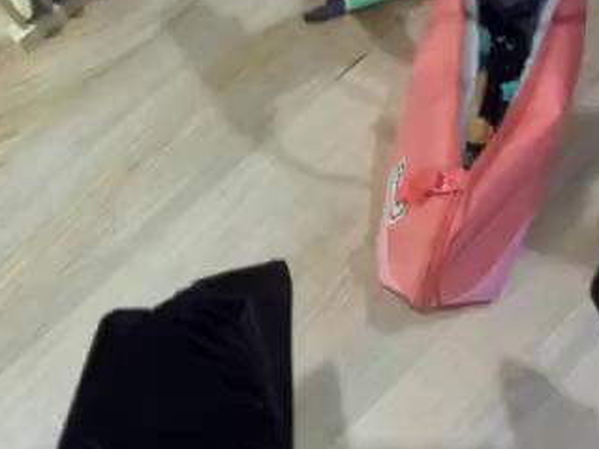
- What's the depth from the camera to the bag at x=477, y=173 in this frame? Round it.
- It's 37 centimeters away.
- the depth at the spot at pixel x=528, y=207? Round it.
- I'd say 41 centimeters.
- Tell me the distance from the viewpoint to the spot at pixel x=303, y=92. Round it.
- Looks like 50 centimeters.
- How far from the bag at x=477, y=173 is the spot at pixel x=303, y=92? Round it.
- They're about 18 centimeters apart.
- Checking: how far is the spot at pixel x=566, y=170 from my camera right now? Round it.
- It's roughly 46 centimeters from the lens.
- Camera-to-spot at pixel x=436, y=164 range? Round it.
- Looks like 37 centimeters.
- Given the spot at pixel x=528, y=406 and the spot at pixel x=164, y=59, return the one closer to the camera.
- The spot at pixel x=528, y=406 sits closer.
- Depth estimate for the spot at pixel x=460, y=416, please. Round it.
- Approximately 41 centimeters.
